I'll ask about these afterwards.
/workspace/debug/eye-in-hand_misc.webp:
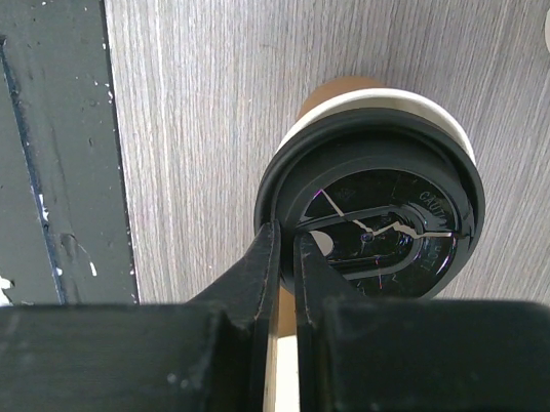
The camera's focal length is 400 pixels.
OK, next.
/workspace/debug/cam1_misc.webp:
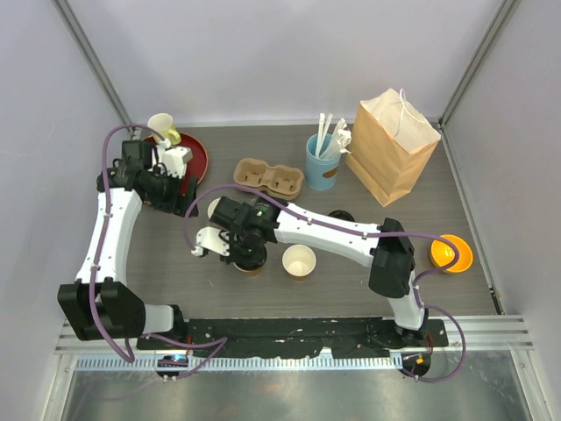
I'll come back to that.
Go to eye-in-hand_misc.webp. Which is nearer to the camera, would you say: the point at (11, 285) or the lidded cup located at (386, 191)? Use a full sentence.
Checking the point at (11, 285) against the lidded cup located at (386, 191), the one with less depth is the lidded cup located at (386, 191).
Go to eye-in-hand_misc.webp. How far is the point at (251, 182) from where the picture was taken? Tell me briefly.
The depth of the point at (251, 182) is 27.3 centimetres.
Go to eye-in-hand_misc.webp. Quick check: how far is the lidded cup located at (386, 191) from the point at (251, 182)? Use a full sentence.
Taking depth into account, the lidded cup located at (386, 191) and the point at (251, 182) are 14.6 centimetres apart.
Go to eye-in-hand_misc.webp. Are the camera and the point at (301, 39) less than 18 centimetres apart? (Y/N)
N
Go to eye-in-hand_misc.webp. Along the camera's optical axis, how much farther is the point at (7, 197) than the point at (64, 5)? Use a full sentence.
The camera's distance to the point at (7, 197) is greater than its distance to the point at (64, 5) by 6.3 centimetres.
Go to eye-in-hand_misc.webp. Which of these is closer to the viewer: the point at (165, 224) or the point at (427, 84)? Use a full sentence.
Checking the point at (165, 224) against the point at (427, 84), the one with less depth is the point at (427, 84).
